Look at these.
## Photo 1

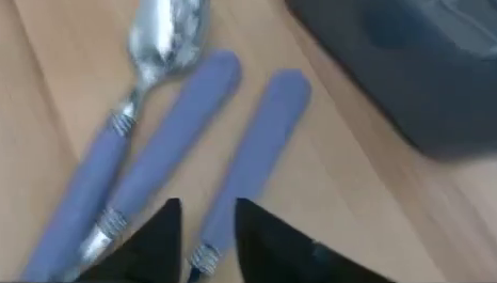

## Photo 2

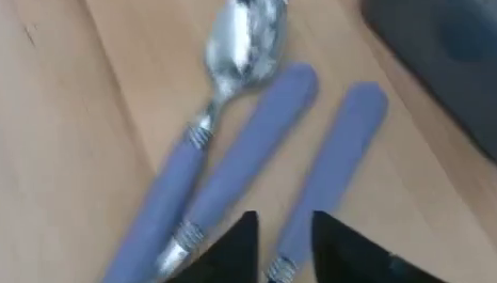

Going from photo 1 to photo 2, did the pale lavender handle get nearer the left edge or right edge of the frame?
right edge
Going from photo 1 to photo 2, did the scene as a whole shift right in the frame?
yes
